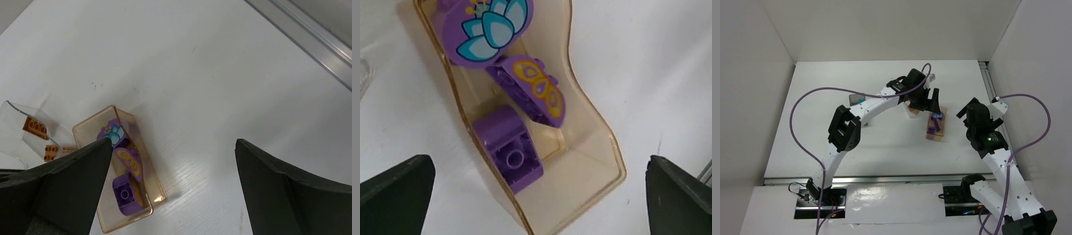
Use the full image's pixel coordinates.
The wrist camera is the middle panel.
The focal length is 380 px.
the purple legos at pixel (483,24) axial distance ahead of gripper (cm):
9.5
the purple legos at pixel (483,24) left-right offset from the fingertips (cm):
left: 2.9
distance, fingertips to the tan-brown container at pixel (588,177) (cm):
12.1
